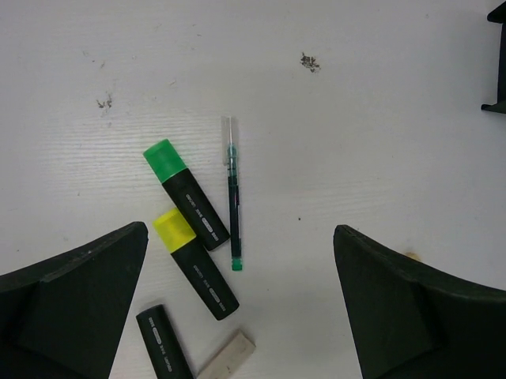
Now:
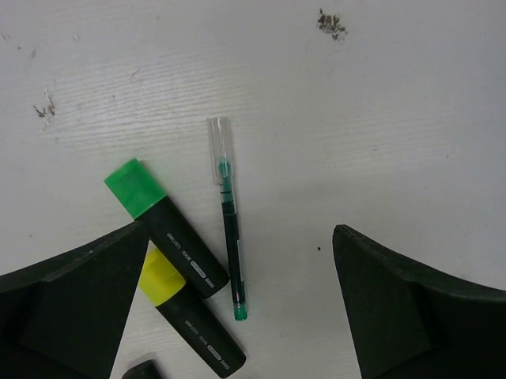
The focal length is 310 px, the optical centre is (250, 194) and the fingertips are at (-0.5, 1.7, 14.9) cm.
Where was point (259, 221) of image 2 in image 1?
[255, 194]
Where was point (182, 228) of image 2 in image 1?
[197, 192]
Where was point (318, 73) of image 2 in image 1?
[300, 92]
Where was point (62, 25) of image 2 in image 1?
[125, 49]
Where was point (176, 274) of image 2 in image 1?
[189, 228]
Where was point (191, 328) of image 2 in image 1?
[198, 272]
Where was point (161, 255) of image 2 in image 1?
[179, 212]
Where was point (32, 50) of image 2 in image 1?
[102, 63]
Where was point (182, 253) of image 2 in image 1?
[196, 210]
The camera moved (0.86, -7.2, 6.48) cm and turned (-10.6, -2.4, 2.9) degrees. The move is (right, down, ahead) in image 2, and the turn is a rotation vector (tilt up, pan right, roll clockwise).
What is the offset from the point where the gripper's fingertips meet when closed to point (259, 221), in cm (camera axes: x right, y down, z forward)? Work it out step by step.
Same point in image 1: (255, 194)
Lens distortion: small
Without the rotation = (255, 194) rotated by (10.6, 2.4, -2.9) degrees = (267, 135)
Disparity in y = 135 - 221 = -86 px
Pixels from centre = 135 - 194 = -59 px
Depth = (focal length * move down - pixels from centre * move ahead) / disparity = (310 * (-7.2) - (-59) * 6.48) / (-86) = (-2232 - (-382.32)) / (-86) = -1849.68 / (-86) = 21.5 cm
Right of the camera = (x - centre x) * depth / focal length = (259 - 250) * 21.5 / 310 = 0.6 cm
Down from the camera = (y - centre y) * depth / focal length = (221 - 194) * 21.5 / 310 = 1.9 cm
From the fingertips = (right, down, depth) - fingertips = (0.6, 1.9, 21.5) - (-0.5, 1.7, 14.9) = (1.1, 0.2, 6.6) cm
Would the fingertips close on that exact spot? no
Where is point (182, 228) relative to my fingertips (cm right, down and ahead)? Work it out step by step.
Same point in image 1: (197, 192)
Lens distortion: small
Without the rotation = (197, 192) rotated by (10.6, 2.4, -2.9) degrees = (208, 137)
Disparity in y = 137 - 228 = -91 px
Pixels from centre = 137 - 194 = -57 px
Depth = (focal length * move down - pixels from centre * move ahead) / disparity = (310 * (-7.2) - (-57) * 6.48) / (-91) = (-2232 - (-369.36)) / (-91) = -1862.64 / (-91) = 20.5 cm
Right of the camera = (x - centre x) * depth / focal length = (182 - 250) * 20.5 / 310 = -4.5 cm
Down from the camera = (y - centre y) * depth / focal length = (228 - 194) * 20.5 / 310 = 2.2 cm
From the fingertips = (right, down, depth) - fingertips = (-4.5, 2.2, 20.5) - (-0.5, 1.7, 14.9) = (-4.0, 0.5, 5.6) cm
Would the fingertips close on that exact spot? no
